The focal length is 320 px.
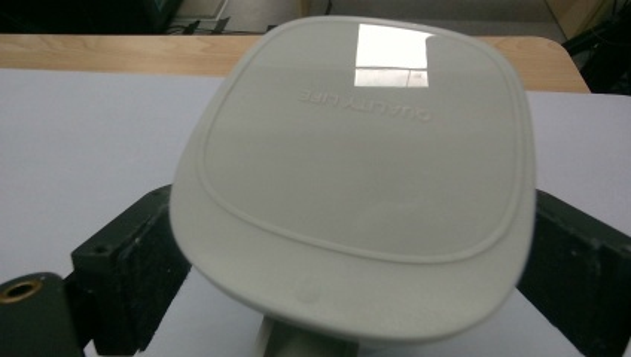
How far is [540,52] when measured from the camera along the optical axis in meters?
0.295

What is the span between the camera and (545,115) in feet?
0.706

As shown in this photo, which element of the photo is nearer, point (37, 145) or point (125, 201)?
point (125, 201)

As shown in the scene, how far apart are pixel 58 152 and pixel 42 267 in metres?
0.090

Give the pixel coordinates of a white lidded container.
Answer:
[357, 171]

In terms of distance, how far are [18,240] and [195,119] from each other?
0.425ft

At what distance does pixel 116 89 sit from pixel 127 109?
30 millimetres

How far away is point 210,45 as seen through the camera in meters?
0.333

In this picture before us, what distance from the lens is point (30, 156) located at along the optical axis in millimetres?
230

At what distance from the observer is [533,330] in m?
0.146

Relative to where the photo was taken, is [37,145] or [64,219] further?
[37,145]

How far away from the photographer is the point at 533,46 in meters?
0.302

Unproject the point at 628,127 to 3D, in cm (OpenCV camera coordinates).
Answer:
(19.9, -3.3, 20.3)

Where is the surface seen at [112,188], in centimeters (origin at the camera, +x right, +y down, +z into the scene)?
(-13.2, 0.6, 21.0)

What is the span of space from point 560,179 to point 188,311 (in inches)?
8.66

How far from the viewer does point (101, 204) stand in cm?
20.3

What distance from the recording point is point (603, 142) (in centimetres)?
19.9
